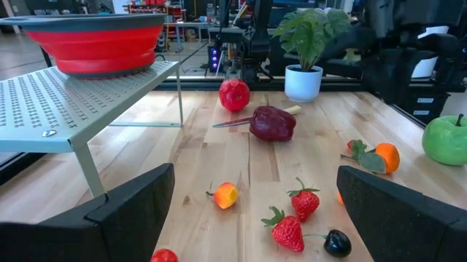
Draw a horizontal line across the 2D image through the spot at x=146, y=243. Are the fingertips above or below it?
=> above
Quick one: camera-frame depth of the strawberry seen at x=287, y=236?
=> ~23.6 centimetres
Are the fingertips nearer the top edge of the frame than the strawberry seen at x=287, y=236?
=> yes
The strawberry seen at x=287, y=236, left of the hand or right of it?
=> right
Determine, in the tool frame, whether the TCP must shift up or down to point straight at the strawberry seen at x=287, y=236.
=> down
